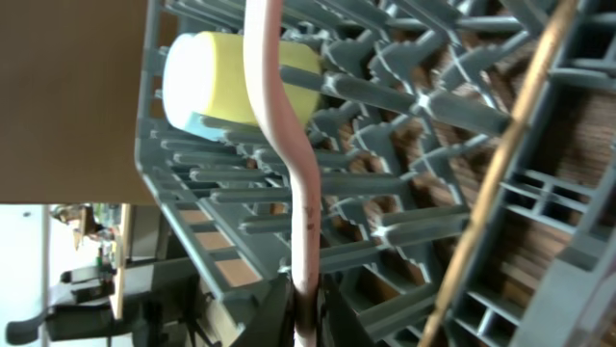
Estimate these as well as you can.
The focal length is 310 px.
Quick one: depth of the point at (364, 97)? 16cm
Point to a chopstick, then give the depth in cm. (500, 165), 15cm
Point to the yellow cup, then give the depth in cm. (213, 66), 20cm
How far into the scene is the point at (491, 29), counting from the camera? 17cm
